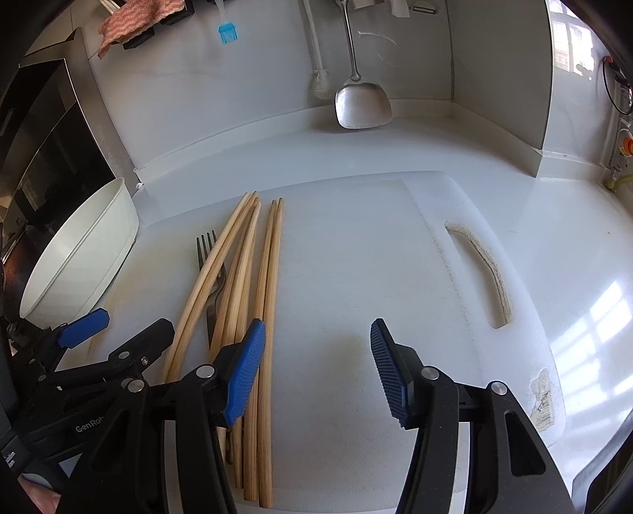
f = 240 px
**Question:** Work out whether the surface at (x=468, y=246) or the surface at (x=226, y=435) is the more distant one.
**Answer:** The surface at (x=468, y=246)

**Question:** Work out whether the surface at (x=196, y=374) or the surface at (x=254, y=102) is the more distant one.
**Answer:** The surface at (x=254, y=102)

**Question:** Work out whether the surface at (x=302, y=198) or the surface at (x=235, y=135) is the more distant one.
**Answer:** The surface at (x=235, y=135)

